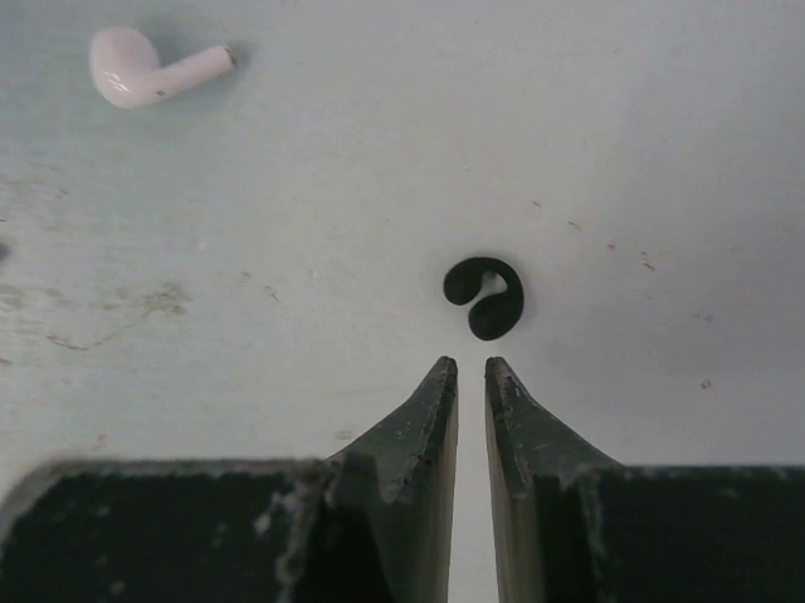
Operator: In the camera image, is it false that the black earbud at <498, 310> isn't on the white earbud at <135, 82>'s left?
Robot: no
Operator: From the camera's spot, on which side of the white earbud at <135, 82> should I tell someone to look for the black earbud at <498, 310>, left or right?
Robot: right
